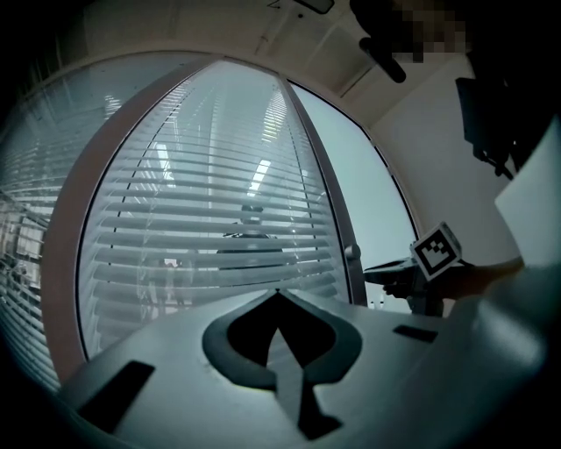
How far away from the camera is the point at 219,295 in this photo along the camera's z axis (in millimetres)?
168

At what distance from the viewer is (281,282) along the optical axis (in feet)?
0.70
